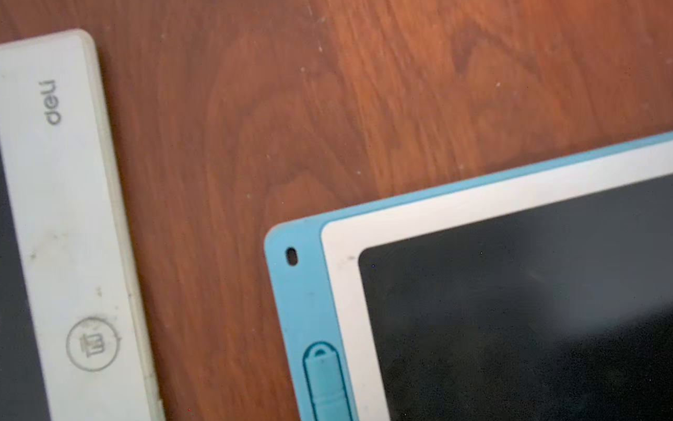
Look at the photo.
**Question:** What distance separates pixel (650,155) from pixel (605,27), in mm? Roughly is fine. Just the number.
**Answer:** 37

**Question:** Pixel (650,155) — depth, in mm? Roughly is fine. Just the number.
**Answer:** 100

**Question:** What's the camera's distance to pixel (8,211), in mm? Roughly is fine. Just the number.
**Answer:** 95

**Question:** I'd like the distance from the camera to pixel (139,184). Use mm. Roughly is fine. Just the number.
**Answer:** 97

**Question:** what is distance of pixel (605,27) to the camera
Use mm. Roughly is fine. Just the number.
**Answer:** 106

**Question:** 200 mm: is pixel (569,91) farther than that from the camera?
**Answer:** No

